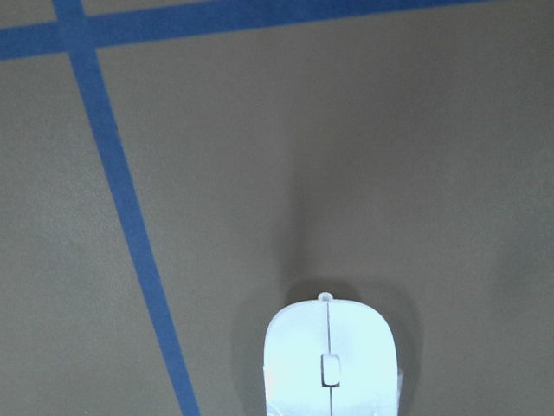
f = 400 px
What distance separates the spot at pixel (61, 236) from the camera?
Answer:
17.6 centimeters
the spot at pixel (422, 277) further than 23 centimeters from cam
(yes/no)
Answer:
no
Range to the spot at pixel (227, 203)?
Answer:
16.6 centimeters
